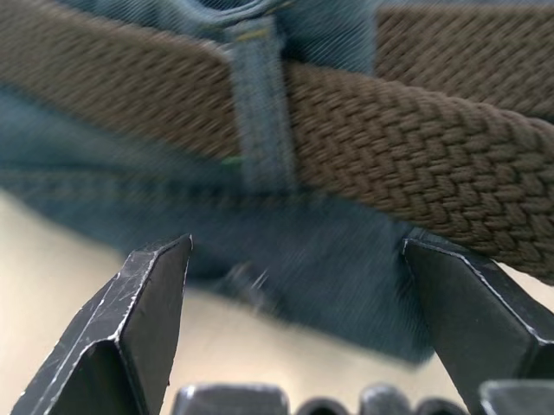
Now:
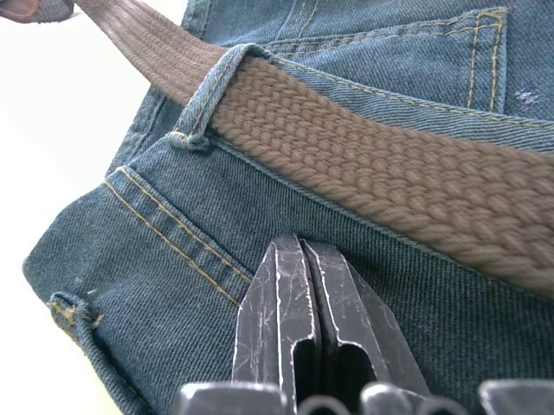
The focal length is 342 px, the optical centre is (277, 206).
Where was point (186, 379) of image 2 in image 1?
out of view
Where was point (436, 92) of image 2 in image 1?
out of view
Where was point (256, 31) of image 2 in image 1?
out of view
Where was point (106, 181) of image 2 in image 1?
out of view
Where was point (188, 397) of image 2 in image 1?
on the gripper
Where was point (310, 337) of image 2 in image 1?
on the gripper
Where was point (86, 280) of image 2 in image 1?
out of view
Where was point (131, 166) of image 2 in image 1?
out of view
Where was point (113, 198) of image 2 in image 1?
out of view
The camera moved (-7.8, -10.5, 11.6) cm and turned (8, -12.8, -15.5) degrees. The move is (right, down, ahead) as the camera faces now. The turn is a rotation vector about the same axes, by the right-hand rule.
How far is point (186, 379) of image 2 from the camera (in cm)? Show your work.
Match in image 1: out of view, so can't triangulate
Estimated depth ≈ 8.5 cm
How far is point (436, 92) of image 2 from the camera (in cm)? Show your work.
Match in image 1: out of view, so can't triangulate
Estimated depth ≈ 10.3 cm
